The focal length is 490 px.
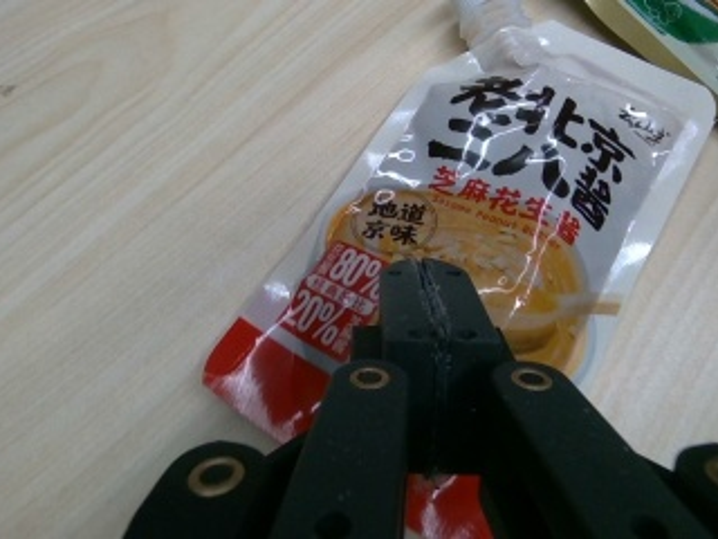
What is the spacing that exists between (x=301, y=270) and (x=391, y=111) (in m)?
0.07

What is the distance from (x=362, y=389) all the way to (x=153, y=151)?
129 mm

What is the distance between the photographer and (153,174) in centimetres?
15.8

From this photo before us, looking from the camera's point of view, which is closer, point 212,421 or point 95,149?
point 212,421

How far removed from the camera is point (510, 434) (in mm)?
61

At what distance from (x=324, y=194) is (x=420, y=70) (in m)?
0.06

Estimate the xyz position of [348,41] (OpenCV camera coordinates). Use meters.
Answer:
(-0.004, -0.084, 0.179)

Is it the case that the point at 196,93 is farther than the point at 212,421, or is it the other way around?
the point at 196,93

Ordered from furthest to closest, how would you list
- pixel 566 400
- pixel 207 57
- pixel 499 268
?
pixel 207 57 > pixel 499 268 > pixel 566 400

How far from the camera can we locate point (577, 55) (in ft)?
0.56

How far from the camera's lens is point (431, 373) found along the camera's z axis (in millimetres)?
74

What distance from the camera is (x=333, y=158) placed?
0.16 metres

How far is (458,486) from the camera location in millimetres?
102

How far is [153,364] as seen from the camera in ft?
0.45

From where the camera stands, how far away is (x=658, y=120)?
0.524ft

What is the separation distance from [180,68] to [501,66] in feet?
0.37

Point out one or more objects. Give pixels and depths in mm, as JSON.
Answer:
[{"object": "red-and-white sauce pouch", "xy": [485, 212], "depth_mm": 138}]

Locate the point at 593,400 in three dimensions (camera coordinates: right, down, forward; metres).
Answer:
(0.067, 0.037, 0.136)
